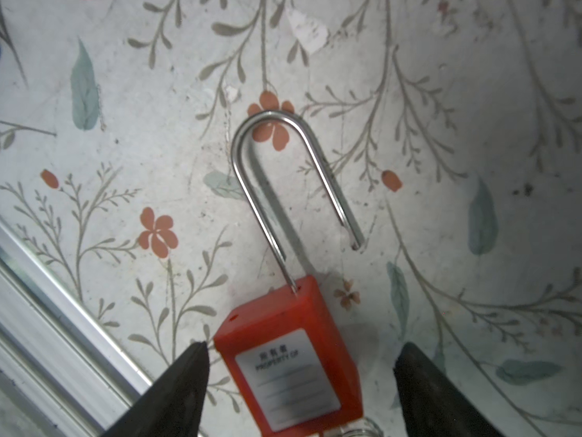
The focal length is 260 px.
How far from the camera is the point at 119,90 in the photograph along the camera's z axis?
0.335ft

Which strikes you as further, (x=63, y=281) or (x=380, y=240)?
(x=63, y=281)

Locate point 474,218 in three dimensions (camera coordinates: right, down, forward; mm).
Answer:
(67, 0, 92)

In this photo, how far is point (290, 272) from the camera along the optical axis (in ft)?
0.350

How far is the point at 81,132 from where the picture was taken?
108 millimetres

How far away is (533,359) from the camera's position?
10.0cm

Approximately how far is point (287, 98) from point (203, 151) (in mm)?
37

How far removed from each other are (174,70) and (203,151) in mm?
29

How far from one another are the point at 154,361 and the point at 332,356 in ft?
0.283

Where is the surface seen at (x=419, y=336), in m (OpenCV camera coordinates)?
(0.052, 0.044, 0.104)

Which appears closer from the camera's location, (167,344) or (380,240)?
(380,240)

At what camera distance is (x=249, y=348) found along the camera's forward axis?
0.092 meters

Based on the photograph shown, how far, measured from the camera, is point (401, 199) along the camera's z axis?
0.094 meters

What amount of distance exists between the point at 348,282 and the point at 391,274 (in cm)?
1.7

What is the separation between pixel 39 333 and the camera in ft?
0.434

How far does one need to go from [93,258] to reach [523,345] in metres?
0.179

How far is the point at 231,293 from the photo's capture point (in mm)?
113

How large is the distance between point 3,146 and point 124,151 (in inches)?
2.14

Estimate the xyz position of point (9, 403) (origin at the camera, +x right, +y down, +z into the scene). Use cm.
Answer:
(-13.9, 8.6, 14.1)

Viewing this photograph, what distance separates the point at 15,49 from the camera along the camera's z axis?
0.343ft

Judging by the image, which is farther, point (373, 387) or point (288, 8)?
point (373, 387)
